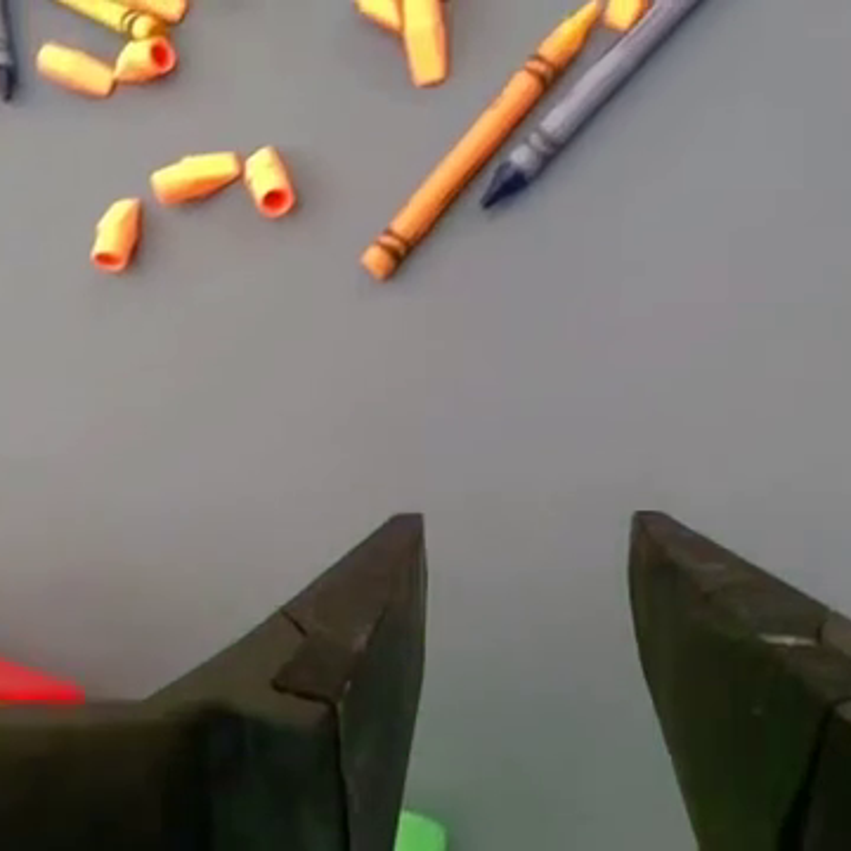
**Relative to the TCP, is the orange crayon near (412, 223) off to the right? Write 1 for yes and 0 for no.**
0

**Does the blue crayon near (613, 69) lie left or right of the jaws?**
right

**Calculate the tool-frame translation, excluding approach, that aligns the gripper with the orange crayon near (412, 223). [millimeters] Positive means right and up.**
-23, 33

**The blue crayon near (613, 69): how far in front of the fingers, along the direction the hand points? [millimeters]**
123

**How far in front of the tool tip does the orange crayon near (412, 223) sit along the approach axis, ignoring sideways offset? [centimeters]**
11.7

